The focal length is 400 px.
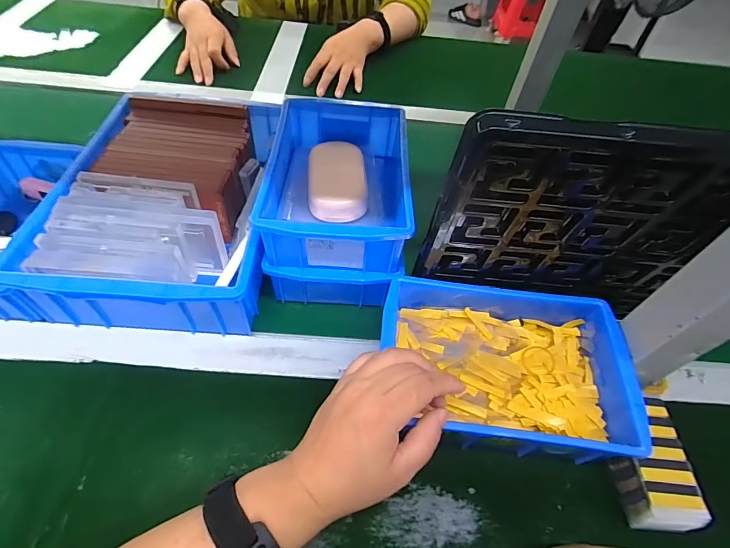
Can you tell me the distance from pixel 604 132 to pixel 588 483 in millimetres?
278

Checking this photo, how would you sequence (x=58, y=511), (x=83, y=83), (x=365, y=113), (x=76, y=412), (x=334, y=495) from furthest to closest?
(x=83, y=83) > (x=365, y=113) > (x=76, y=412) > (x=58, y=511) > (x=334, y=495)

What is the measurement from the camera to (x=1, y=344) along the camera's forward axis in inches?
14.17

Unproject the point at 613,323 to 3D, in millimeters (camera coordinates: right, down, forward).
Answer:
(211, 42, 339)

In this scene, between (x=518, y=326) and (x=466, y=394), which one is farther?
(x=518, y=326)

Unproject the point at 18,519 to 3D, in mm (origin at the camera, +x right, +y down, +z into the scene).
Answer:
(-245, 173, 282)

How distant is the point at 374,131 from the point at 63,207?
315mm

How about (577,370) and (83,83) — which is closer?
(577,370)

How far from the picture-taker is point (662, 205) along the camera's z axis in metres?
0.265

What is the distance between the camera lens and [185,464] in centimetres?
31.3

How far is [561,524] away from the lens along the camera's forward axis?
1.013ft

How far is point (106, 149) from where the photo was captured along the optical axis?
0.429 m

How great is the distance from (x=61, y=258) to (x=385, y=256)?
286 millimetres

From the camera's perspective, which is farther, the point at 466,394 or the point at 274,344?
the point at 274,344

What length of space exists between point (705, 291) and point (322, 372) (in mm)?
294

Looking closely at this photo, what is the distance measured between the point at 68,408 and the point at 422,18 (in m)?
0.842

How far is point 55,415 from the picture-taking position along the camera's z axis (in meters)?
0.327

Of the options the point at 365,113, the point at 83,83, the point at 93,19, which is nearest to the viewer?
the point at 365,113

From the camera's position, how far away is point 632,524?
301 mm

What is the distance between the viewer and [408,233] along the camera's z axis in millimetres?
325

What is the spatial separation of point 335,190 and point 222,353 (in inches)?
7.34

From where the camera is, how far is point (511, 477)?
327mm

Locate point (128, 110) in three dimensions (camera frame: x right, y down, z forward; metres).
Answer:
(-0.275, -0.190, 0.464)
